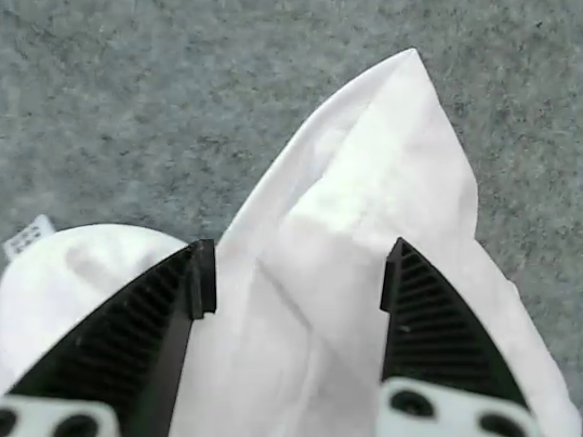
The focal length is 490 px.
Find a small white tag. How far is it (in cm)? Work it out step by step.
Position in the image: (27, 237)
Edge pixels: (4, 251), (50, 221)
Size in pixels = sqrt((50 - 4)^2 + (251 - 221)^2) = 55 px
Real size ≈ 1.6 cm
Distance from the camera = focal length * real size / size in pixels = 490 * 1.6 / 55 = 14.3 cm
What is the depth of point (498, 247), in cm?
18.0
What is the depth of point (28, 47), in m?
0.145
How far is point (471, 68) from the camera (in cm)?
17.2
